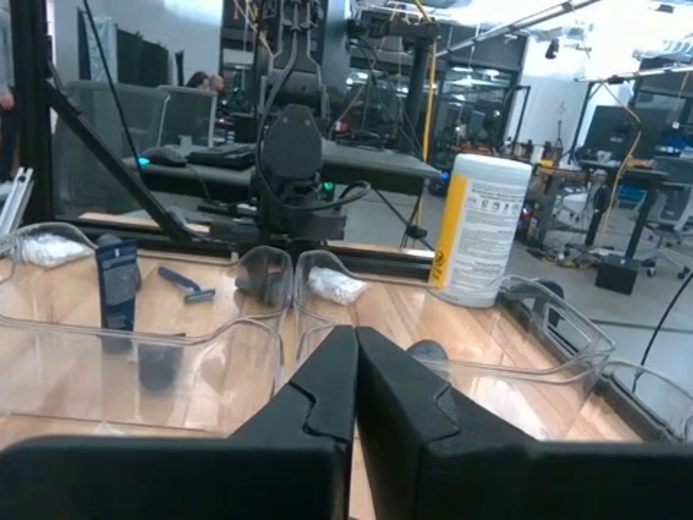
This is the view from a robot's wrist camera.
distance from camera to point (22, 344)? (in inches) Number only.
12.2

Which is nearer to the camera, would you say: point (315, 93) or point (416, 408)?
point (416, 408)

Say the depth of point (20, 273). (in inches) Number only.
22.4

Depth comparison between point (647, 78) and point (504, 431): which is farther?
point (647, 78)

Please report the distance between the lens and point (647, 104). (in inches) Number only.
201.6

